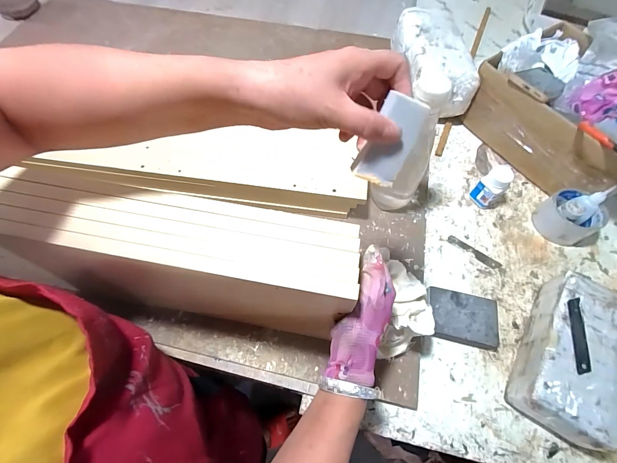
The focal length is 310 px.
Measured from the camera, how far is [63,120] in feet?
0.790

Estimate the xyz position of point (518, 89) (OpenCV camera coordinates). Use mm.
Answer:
(368, -249, 544)

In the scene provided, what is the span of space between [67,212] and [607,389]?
2.098 ft

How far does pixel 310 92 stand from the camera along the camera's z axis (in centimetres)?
21.7

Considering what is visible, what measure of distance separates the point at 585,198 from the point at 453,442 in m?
0.450

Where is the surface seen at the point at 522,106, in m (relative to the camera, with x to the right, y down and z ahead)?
(0.382, -0.222, 0.555)

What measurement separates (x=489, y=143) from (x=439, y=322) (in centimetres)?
42.3

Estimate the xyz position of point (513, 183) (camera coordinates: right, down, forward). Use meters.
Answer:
(0.402, -0.092, 0.602)

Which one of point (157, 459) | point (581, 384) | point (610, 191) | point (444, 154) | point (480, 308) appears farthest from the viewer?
point (444, 154)

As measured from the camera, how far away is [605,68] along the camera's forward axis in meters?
0.587

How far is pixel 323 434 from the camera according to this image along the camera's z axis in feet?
0.868

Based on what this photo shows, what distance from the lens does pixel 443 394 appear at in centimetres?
41.7

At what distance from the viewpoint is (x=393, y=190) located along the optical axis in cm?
53.6

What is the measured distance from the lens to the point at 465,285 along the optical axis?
496mm

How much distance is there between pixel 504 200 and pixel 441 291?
0.844 ft

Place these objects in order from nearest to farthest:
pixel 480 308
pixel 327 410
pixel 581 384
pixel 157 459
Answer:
pixel 157 459 < pixel 327 410 < pixel 581 384 < pixel 480 308

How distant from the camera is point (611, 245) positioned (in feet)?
1.768

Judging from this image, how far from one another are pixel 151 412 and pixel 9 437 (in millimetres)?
87

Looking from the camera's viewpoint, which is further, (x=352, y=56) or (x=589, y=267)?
(x=589, y=267)

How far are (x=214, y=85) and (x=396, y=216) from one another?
1.305 feet

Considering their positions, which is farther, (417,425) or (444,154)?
(444,154)

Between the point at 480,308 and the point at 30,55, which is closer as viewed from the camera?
the point at 30,55

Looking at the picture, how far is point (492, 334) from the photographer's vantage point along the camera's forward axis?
0.435 m
